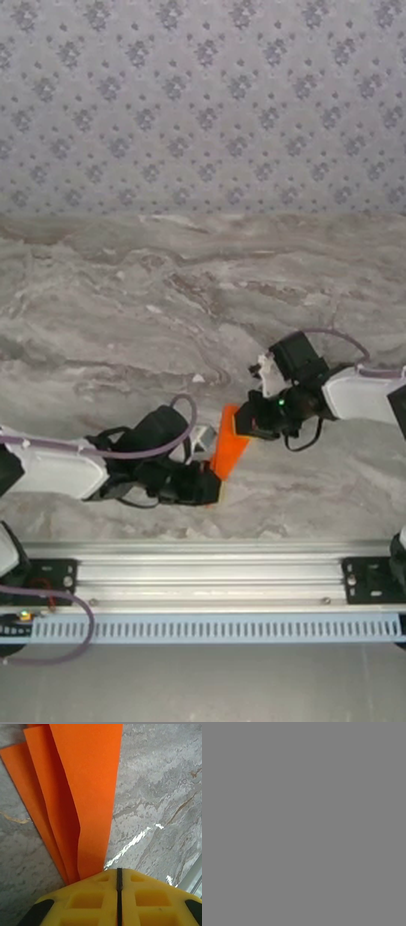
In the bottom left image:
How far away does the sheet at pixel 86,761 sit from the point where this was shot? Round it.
3 in.
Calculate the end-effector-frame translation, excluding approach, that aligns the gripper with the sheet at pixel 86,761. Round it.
Left by 0 in, then up by 2 in.
